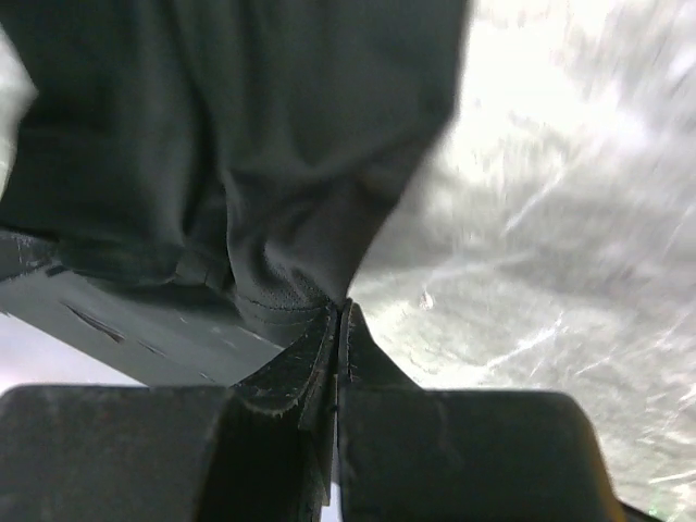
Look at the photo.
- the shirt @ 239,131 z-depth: 18.7 cm
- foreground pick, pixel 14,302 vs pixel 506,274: pixel 506,274
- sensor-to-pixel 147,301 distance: 27.6 cm
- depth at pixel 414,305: 20.5 cm
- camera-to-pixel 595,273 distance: 16.3 cm
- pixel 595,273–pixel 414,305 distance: 7.8 cm
